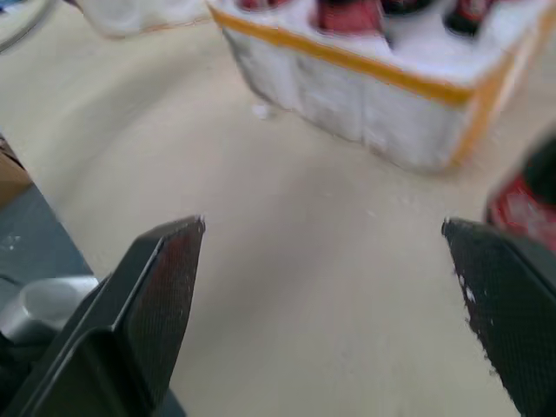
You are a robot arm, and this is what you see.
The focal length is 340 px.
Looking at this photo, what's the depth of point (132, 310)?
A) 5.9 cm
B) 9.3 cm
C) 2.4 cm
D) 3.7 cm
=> A) 5.9 cm
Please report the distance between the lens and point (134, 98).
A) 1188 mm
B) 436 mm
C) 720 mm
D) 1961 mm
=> B) 436 mm
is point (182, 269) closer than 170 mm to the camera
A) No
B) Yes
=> B) Yes
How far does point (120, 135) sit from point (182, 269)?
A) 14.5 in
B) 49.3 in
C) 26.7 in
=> A) 14.5 in
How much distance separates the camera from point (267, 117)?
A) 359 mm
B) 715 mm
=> A) 359 mm
